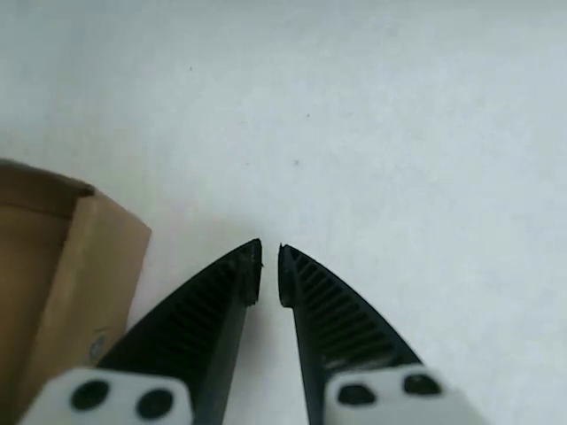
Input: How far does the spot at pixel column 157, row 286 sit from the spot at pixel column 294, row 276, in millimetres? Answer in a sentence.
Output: A string stretched from the spot at pixel column 294, row 276 to the spot at pixel column 157, row 286 would measure 66 mm.
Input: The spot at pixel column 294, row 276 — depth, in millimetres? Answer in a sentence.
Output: From the lens, the spot at pixel column 294, row 276 is about 124 mm away.
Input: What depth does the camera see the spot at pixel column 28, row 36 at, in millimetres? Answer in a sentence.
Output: The spot at pixel column 28, row 36 has a depth from the camera of 189 mm.
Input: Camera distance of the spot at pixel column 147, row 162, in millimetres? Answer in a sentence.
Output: The estimated depth of the spot at pixel column 147, row 162 from the camera is 175 mm.
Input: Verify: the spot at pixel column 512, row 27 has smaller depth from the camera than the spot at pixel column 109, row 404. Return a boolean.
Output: False
